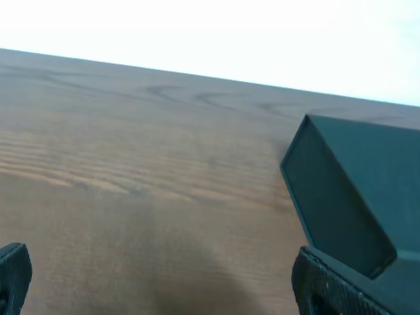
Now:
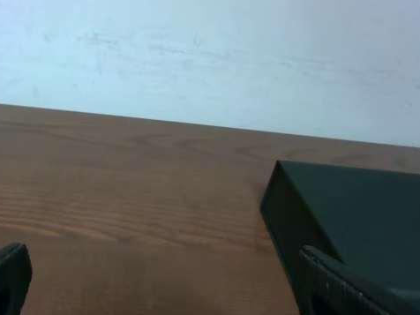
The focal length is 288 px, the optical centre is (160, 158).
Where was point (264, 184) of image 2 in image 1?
[285, 142]
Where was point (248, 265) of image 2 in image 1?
[265, 223]
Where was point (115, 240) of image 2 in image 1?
[126, 192]
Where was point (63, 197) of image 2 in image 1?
[72, 146]
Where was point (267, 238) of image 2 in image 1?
[287, 197]
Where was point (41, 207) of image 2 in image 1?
[49, 156]
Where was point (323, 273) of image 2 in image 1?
on the gripper
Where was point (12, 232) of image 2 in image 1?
[20, 179]
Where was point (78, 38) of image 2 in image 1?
out of view
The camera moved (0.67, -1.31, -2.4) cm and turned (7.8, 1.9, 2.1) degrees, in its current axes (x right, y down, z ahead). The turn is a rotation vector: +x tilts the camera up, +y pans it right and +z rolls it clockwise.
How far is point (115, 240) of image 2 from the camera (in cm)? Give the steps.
In image 1: (126, 192)
Lens distortion: small
With the camera's turn undone = (126, 192) rotated by (-7.8, -1.9, -2.1) degrees = (117, 234)
Shift in y = 234 - 240 = -6 px, too small to triangulate
Depth: about 32.4 cm
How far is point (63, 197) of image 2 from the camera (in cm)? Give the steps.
In image 1: (72, 146)
Lens distortion: small
With the camera's turn undone = (72, 146) rotated by (-7.8, -1.9, -2.1) degrees = (61, 189)
Shift in y = 189 - 197 = -8 px, too small to triangulate
Depth: about 37.6 cm
